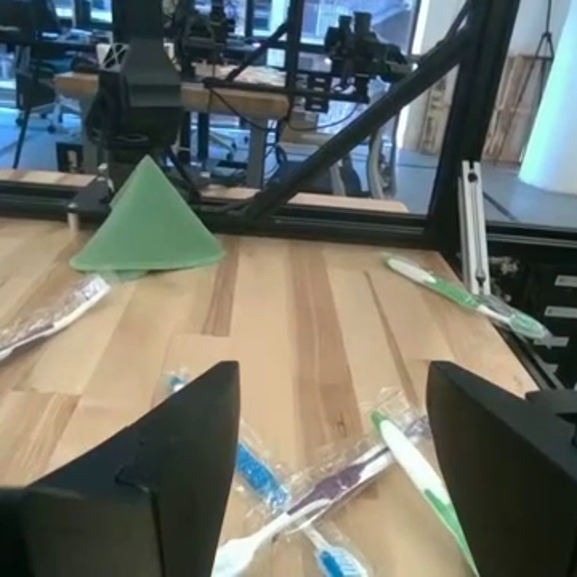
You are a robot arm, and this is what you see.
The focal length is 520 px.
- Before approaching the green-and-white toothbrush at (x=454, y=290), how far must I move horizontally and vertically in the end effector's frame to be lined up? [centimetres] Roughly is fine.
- right by 14 cm, down by 11 cm
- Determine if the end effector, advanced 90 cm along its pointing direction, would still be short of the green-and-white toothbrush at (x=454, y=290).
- no
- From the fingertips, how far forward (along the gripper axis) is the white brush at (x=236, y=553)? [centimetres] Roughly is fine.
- 7 cm
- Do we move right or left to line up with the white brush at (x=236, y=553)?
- left
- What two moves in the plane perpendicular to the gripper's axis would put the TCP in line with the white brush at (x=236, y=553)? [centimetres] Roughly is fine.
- left by 4 cm, down by 13 cm
